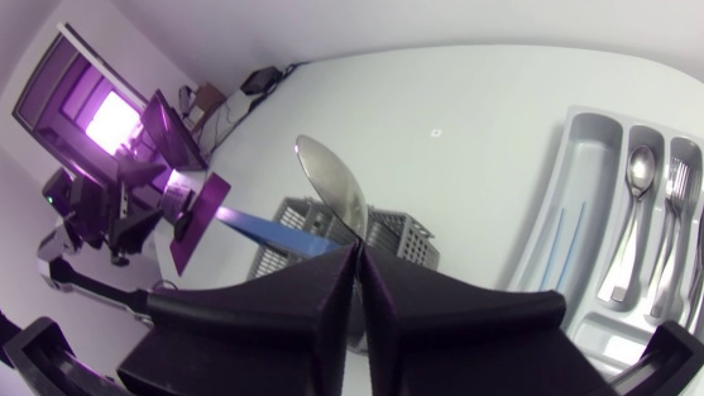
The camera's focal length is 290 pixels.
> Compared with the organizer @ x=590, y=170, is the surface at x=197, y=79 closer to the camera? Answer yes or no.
no
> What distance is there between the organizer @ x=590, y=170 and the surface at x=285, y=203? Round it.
The distance from the organizer @ x=590, y=170 to the surface at x=285, y=203 is 45 cm.
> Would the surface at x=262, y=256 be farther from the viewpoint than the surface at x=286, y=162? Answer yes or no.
no
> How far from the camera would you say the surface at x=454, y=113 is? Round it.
The surface at x=454, y=113 appears at a camera distance of 48 cm.
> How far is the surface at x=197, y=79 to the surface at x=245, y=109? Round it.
The Euclidean distance from the surface at x=197, y=79 to the surface at x=245, y=109 measures 155 cm.
